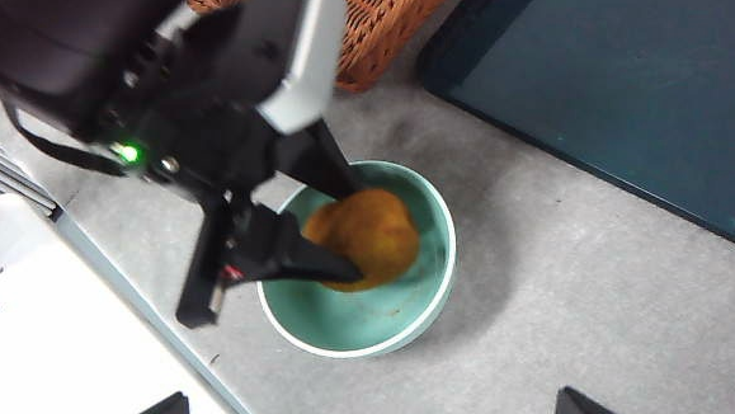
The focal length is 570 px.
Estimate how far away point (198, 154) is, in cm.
22.6
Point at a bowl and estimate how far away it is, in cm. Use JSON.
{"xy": [429, 307], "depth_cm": 29.0}
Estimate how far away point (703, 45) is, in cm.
35.6
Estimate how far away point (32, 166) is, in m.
0.531
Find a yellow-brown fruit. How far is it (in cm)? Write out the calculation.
Position in the image: (370, 240)
Edge pixels: (347, 198), (381, 284)
Apparent size = √((381 − 347)² + (284 − 198)²) = 92 px
Real size ≈ 5.1 cm
Distance from the camera = focal length × real size ÷ apparent size = 570 × 5.1 ÷ 92 = 31.6 cm
